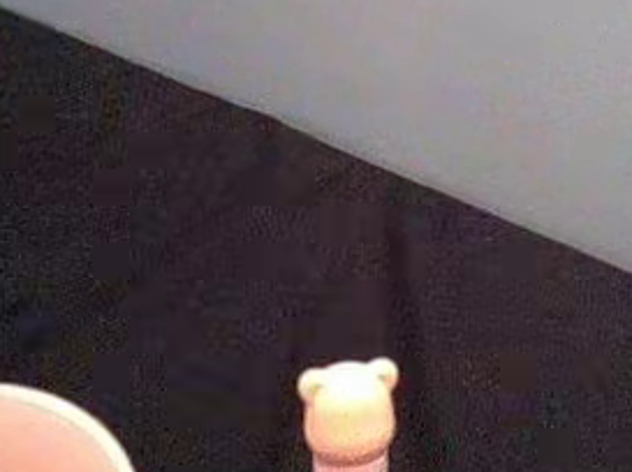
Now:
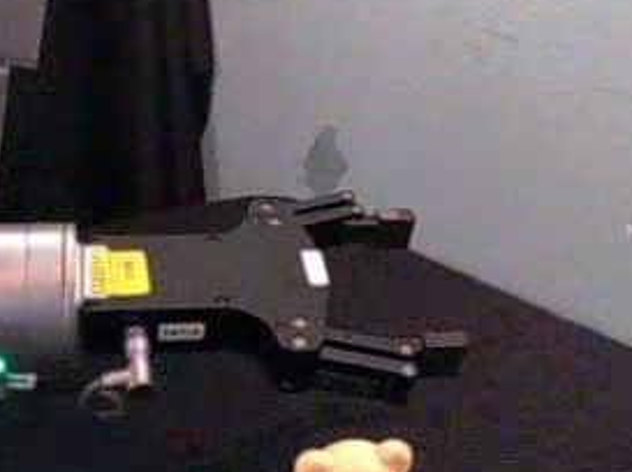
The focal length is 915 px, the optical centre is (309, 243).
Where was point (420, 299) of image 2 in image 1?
[48, 79]
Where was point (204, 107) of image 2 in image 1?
out of view
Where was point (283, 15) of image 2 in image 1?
out of view
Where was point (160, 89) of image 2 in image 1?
out of view
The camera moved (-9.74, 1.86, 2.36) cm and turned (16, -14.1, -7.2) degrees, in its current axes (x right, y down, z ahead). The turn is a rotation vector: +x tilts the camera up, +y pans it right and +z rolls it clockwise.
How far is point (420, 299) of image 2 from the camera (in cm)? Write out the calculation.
In image 1: (48, 79)
Lens distortion: small
Corrected for the turn = (48, 79) rotated by (-16, 14.1, 7.2) degrees = (288, 322)
Disparity in x = 288 - 420 = -132 px
Pixels from centre = 288 - 309 = -21 px
Depth = (focal length * move right - pixels from centre * move ahead) / disparity = (915 * (-9.74) - (-21) * 2.36) / (-132) = (-8912.1 - (-49.56)) / (-132) = -8862.54 / (-132) = 67.1 cm
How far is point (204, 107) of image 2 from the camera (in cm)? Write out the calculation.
In image 1: out of view, so can't triangulate
Depth by eye: about 100.9 cm
